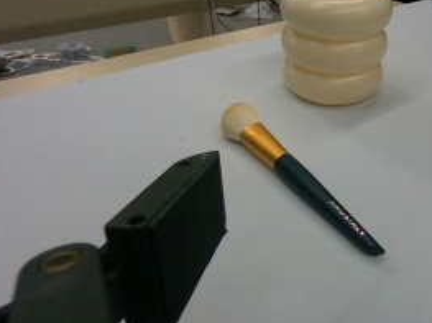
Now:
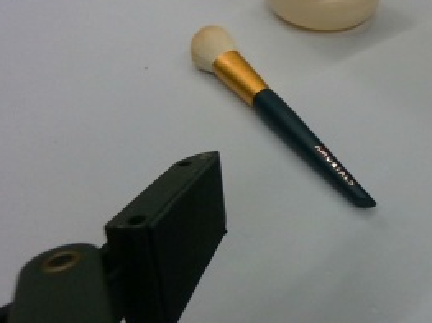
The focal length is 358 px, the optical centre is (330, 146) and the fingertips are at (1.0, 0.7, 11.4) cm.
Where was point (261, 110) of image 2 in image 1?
[282, 172]
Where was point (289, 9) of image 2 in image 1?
[305, 88]
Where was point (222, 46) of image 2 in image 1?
[248, 119]
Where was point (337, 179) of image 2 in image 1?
[349, 230]
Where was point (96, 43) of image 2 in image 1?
[140, 119]
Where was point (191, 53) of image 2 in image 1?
[221, 125]
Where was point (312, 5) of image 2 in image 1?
[324, 85]
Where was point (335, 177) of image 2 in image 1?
[347, 228]
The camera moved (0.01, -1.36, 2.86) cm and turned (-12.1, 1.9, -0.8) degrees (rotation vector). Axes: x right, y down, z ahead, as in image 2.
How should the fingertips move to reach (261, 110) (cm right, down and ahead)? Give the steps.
Match in image 1: (282, 172)
Lens distortion: small
Without the rotation = (282, 172) rotated by (12.1, -1.9, 0.8) degrees = (270, 95)
Disparity in y = 95 - 110 = -15 px
Pixels from centre = 95 - 146 = -51 px
Depth = (focal length * move down - pixels from centre * move ahead) / disparity = (358 * (-1.36) - (-51) * 2.86) / (-15) = (-486.88 - (-145.86)) / (-15) = -341.02 / (-15) = 22.7 cm
Right of the camera = (x - centre x) * depth / focal length = (261 - 330) * 22.7 / 358 = -4.4 cm
Down from the camera = (y - centre y) * depth / focal length = (110 - 146) * 22.7 / 358 = -2.3 cm
From the fingertips = (right, down, depth) - fingertips = (-4.4, -2.3, 22.7) - (1.0, 0.7, 11.4) = (-5.4, -3.0, 11.3) cm
Between the fingers? no
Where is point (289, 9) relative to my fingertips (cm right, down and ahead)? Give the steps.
Match in image 1: (305, 88)
Lens distortion: small
Without the rotation = (305, 88) rotated by (12.1, -1.9, 0.8) degrees = (293, 6)
Disparity in x = 293 - 289 = 4 px, too small to triangulate
Depth ~ 28.6 cm
Right of the camera ~ -3.2 cm
Down from the camera ~ -11.1 cm
From the fingertips = (right, down, depth) - fingertips = (-3.2, -11.1, 28.6) - (1.0, 0.7, 11.4) = (-4.2, -11.8, 17.2) cm
Between the fingers? no
